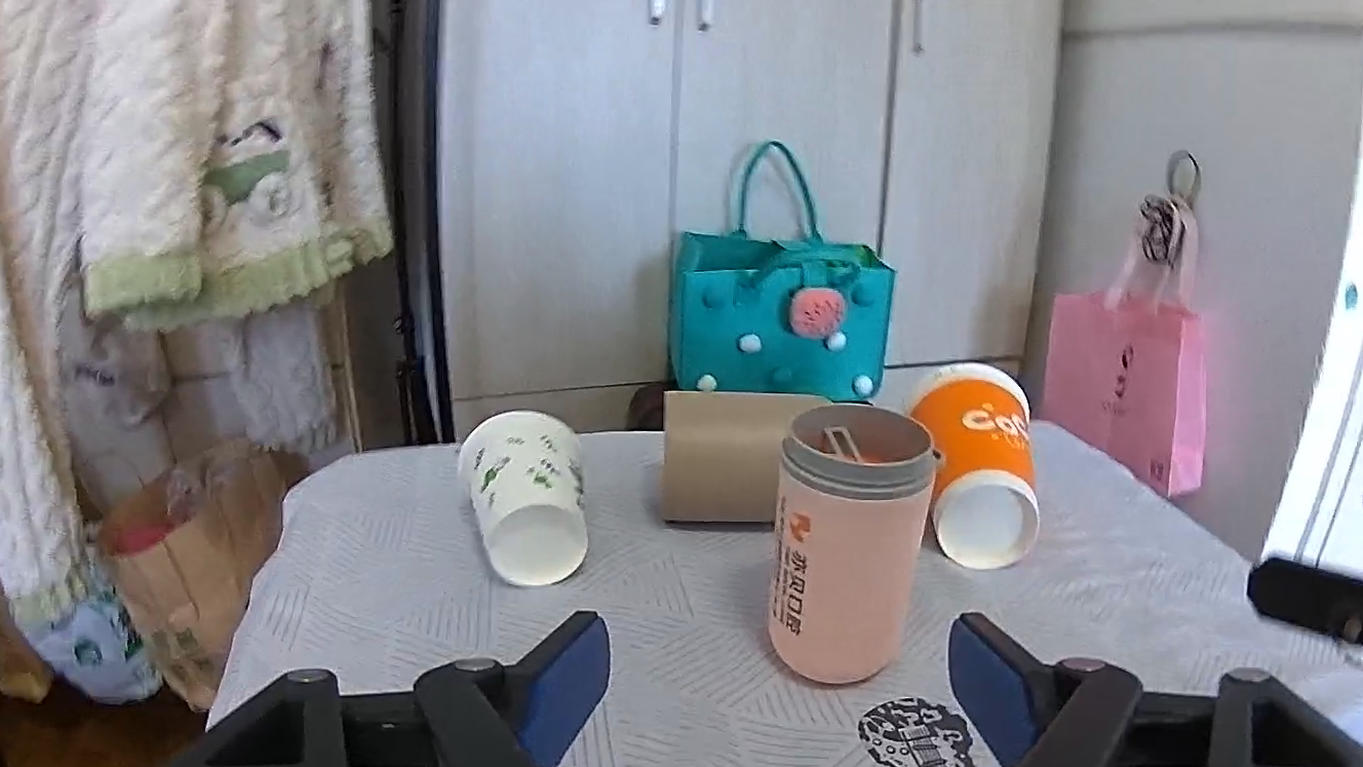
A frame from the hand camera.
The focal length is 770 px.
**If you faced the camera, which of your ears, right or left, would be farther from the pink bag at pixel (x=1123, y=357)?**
Right.

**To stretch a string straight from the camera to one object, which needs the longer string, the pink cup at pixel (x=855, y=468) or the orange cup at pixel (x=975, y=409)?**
The orange cup.

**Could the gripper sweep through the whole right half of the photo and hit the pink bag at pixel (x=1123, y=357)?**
Yes.

